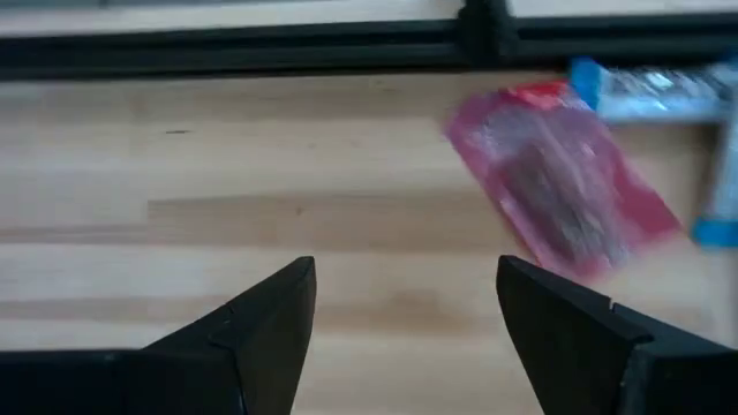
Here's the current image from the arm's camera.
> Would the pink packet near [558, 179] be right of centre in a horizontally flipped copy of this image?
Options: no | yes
no
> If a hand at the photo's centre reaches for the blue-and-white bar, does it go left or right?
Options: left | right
right
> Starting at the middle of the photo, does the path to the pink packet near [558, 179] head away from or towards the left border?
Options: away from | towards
away from
